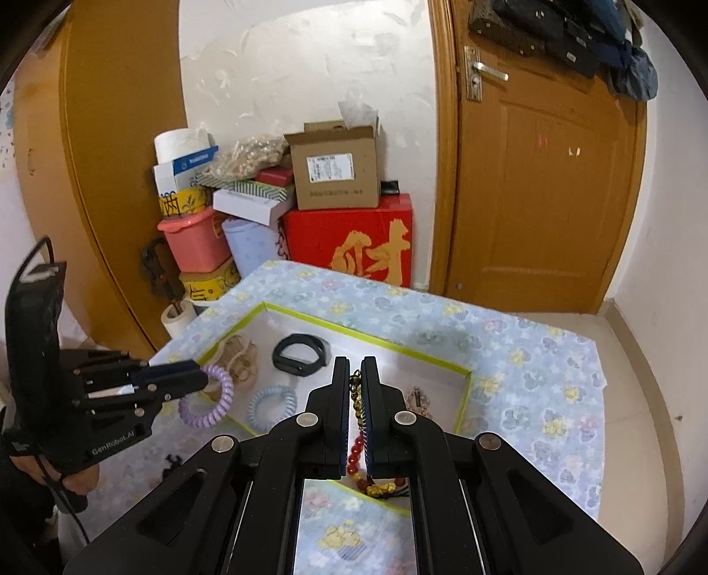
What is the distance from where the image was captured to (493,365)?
284mm

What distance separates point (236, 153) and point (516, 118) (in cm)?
84.4

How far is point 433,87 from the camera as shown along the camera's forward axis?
2.056 feet

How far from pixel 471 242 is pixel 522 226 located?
20.6 cm

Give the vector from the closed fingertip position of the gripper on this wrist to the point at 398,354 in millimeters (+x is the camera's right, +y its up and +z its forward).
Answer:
(49, -25, 156)

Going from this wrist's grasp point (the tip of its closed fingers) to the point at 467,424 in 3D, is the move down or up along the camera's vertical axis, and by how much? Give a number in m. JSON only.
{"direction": "down", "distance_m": 0.090}

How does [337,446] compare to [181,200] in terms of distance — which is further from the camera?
[181,200]

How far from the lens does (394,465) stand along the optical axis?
6.6 cm

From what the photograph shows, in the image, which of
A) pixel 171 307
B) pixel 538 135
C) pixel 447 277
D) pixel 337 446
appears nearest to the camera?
pixel 337 446

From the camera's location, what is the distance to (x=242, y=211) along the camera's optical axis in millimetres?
718

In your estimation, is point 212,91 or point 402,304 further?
point 212,91

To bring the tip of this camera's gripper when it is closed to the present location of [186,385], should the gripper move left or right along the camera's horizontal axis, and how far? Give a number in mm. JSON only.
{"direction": "left", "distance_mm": 123}

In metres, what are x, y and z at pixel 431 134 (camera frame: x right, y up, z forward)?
(0.250, 0.517, 0.728)

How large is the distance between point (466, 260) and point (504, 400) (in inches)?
30.77

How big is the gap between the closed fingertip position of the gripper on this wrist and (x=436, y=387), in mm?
176

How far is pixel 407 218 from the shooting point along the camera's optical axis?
2.505 feet

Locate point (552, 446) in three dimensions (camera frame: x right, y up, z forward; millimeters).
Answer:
(202, -151, 188)

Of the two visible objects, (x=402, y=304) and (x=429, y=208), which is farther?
(x=429, y=208)

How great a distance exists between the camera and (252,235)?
0.756m

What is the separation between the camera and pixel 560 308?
98.5 cm

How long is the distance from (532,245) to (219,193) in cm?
108.6

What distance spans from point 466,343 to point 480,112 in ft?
2.362

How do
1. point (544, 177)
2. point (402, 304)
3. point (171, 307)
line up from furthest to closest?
point (171, 307) → point (544, 177) → point (402, 304)

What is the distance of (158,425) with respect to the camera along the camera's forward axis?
9.34 inches

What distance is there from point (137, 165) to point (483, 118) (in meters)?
1.115

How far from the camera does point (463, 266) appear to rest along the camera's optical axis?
0.961 meters

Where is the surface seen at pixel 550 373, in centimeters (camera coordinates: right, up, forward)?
(24.0, -9.3, 25.8)
